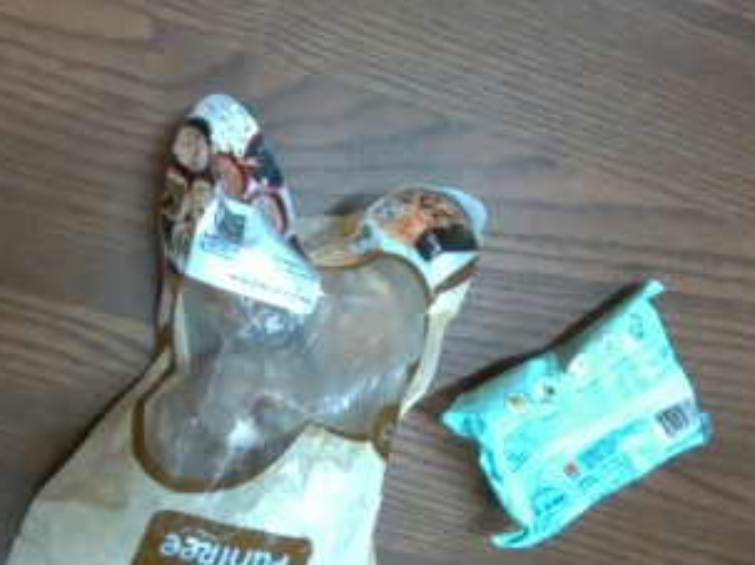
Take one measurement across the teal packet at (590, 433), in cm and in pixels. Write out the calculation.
Real size ≈ 7.0 cm
Endpoints: (540, 352), (623, 486)
Size in pixels = √((623 - 540)² + (486 - 352)²) = 158 px
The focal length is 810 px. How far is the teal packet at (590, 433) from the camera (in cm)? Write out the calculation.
Distance = focal length · real size / size in pixels = 810 · 7.0 / 158 = 35.9 cm
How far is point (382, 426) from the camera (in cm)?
33.4
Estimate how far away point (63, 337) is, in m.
0.336
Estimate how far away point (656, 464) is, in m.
0.387
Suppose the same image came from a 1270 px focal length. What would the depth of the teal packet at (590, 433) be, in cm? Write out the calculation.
Distance = focal length · real size / size in pixels = 1270 · 7.0 / 158 = 56.3 cm
